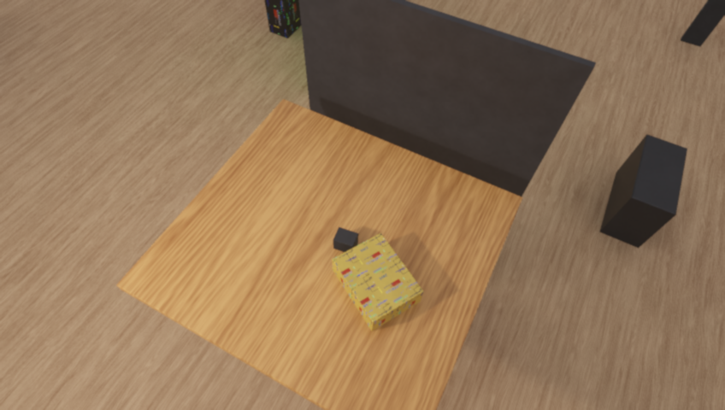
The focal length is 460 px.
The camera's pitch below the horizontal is 57 deg.
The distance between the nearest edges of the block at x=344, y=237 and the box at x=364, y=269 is 1.0 cm.
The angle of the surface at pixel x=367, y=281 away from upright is 90 deg.
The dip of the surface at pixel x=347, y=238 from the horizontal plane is 1 deg.
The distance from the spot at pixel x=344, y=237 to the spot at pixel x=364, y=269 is 10.5 cm.
